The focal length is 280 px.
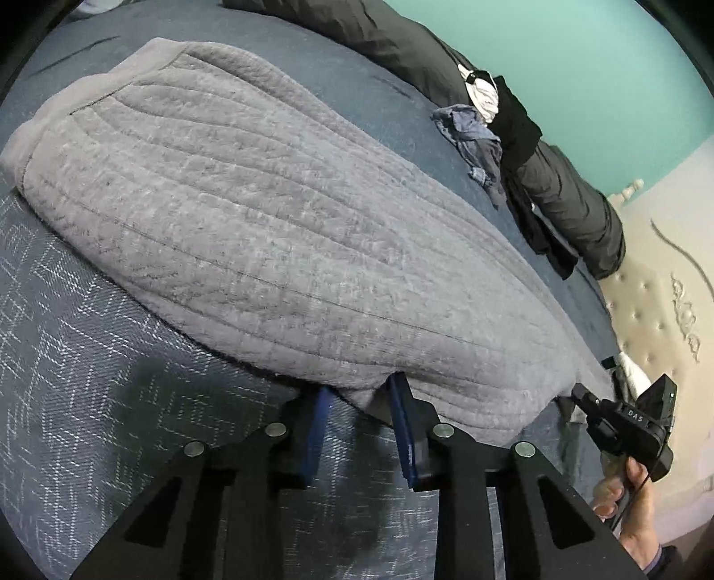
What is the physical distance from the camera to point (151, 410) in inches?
2.96

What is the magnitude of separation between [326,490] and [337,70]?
53.0cm

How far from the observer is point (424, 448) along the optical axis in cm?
7.3

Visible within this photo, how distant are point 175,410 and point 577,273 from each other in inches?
43.18

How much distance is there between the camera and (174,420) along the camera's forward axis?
0.079m

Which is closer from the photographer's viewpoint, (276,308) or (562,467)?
(276,308)

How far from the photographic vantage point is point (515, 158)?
2.011ft

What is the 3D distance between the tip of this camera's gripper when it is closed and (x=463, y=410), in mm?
63

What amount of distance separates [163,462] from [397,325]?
10.7cm

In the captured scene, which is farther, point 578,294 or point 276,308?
point 578,294

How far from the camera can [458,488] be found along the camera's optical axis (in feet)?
0.172

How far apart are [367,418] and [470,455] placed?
69 millimetres

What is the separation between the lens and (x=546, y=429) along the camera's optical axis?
23.0cm

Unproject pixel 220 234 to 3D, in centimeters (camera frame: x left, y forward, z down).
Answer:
(4.7, 8.4, -2.4)

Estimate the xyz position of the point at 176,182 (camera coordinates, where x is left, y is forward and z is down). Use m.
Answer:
(0.071, 0.083, -0.048)

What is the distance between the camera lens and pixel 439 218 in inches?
8.03

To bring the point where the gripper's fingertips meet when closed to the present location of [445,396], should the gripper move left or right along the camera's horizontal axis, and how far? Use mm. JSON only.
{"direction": "right", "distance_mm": 44}

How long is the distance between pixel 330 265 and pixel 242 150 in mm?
68

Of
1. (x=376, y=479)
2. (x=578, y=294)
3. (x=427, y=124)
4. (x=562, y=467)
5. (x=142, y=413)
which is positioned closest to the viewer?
(x=142, y=413)

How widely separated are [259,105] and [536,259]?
0.528 meters

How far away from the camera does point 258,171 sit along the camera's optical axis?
10.2 centimetres

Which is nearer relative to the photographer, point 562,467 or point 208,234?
point 208,234

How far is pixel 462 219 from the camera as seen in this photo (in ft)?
0.750

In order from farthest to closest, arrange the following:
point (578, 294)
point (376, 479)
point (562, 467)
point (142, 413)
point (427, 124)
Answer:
point (578, 294)
point (427, 124)
point (562, 467)
point (376, 479)
point (142, 413)

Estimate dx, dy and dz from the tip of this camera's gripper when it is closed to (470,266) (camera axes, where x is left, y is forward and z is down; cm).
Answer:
(-8.5, 6.1, -6.2)

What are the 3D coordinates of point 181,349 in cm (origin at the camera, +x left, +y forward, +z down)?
(6.9, 9.0, 1.8)

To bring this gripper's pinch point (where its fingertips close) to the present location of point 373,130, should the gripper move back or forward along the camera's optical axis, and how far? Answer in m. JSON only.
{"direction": "forward", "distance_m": 0.140}
